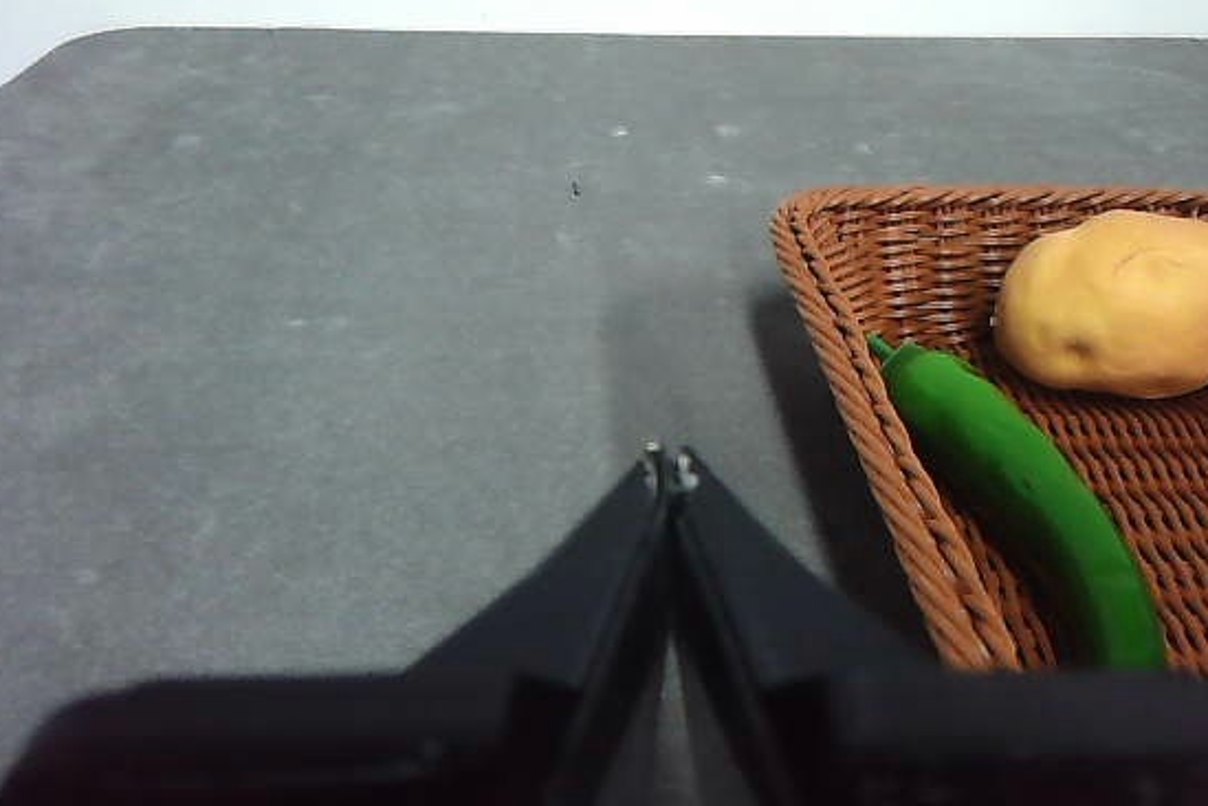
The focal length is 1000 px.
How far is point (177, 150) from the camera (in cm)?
53.2
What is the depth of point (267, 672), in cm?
25.7
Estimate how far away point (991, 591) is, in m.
0.277
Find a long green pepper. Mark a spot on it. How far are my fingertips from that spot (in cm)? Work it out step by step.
Where the fingertips would meet: at (669, 480), depth ≈ 13.3 cm
Long green pepper: at (1017, 487), depth ≈ 27.6 cm
Ahead = object depth - fingertip depth = 27.6 - 13.3 = 14.3 cm
Right of the fingertips ≈ 9.6 cm
Down from the fingertips ≈ 3.1 cm
Straight-line distance = √(ahead² + right² + down²) = √(14.3² + 9.6² + 3.1²) = 17.5 cm
